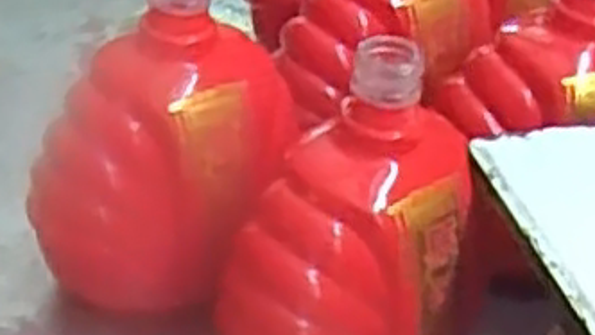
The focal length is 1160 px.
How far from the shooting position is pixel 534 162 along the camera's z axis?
46.9cm

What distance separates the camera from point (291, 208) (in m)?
0.455

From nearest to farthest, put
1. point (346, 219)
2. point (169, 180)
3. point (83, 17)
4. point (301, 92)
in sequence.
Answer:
point (346, 219), point (169, 180), point (301, 92), point (83, 17)

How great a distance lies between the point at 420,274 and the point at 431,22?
173mm

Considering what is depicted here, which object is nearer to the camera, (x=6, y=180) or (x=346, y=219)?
(x=346, y=219)

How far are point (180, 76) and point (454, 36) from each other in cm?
16.4

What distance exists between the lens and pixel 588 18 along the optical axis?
1.740 feet

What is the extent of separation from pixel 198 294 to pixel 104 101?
10.4 cm

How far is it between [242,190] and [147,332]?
0.268 ft

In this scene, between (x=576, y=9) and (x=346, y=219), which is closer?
(x=346, y=219)

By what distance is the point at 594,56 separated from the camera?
1.752 feet

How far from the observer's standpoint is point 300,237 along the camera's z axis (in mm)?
453

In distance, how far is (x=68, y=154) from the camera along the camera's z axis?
50.5 centimetres

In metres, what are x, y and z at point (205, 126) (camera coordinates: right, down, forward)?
(-0.040, -0.018, 0.496)

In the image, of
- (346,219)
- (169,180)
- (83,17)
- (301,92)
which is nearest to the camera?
(346,219)

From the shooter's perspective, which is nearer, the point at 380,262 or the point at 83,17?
the point at 380,262

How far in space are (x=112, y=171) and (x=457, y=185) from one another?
15.0 centimetres

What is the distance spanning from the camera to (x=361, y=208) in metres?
0.446

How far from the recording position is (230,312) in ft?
1.547

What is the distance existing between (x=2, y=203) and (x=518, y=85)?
0.268 metres

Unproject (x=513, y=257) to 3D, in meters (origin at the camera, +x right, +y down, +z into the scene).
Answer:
(0.108, 0.045, 0.586)

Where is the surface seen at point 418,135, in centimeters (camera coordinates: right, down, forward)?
(4.7, -1.3, 45.5)

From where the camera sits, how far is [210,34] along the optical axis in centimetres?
49.6
